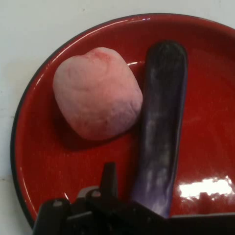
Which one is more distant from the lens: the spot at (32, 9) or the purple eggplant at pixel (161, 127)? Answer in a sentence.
Between the spot at (32, 9) and the purple eggplant at pixel (161, 127), the greater distance from the camera belongs to the spot at (32, 9).
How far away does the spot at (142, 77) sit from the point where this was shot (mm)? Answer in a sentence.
The distance between the lens and the spot at (142, 77) is 286 mm.
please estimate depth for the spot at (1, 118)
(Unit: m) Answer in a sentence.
The range from the camera to the spot at (1, 118) is 0.266 m.
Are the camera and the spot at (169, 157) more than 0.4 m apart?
No
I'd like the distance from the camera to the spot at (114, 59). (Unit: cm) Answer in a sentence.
The distance between the lens and the spot at (114, 59) is 22.3 cm.
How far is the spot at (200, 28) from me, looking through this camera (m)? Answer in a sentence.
The distance between the lens and the spot at (200, 28) is 0.281 m.
